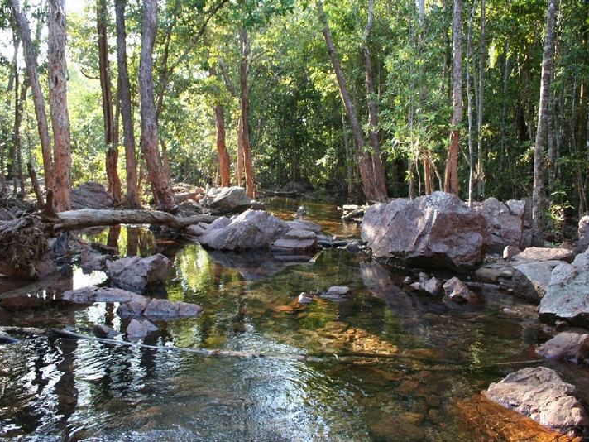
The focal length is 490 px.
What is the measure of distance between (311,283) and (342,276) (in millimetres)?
886

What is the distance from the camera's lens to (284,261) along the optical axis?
36.9ft

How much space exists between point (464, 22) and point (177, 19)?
9.28 metres

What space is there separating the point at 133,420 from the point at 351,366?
231 cm

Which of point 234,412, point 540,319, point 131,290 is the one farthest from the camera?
point 131,290

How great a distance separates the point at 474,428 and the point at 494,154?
15.9 metres

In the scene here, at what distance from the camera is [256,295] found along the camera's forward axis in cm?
814

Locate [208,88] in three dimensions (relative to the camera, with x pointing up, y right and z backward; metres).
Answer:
(5.25, -3.45, -19.51)

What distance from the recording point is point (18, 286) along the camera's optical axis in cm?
803

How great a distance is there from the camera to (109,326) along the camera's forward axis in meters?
6.18

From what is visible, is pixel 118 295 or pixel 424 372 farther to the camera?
pixel 118 295

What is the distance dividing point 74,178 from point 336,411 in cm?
2766

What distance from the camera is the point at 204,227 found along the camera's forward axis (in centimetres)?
1461

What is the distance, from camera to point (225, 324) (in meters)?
6.55

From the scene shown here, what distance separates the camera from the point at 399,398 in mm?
4505

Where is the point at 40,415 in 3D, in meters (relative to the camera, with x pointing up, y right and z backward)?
(-1.57, -2.05, -3.94)

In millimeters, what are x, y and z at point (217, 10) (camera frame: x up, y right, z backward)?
(7219, -2626, -16802)

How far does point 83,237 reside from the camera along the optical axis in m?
14.2

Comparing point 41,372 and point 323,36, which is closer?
point 41,372

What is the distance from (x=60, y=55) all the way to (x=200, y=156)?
2248 cm

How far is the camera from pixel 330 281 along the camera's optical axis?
30.4 ft

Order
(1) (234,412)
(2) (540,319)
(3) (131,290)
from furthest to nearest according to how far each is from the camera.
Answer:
(3) (131,290), (2) (540,319), (1) (234,412)
